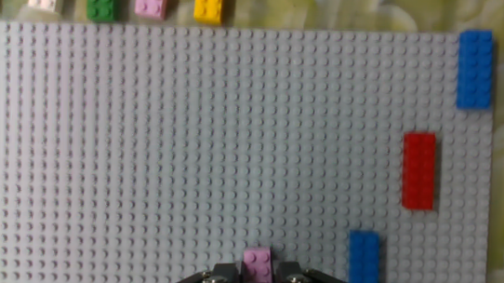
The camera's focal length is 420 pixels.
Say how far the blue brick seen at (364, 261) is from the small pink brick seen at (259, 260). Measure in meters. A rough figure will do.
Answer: 0.06 m
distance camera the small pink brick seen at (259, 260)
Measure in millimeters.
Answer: 246 mm
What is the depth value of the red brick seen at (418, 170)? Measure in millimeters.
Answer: 250 mm
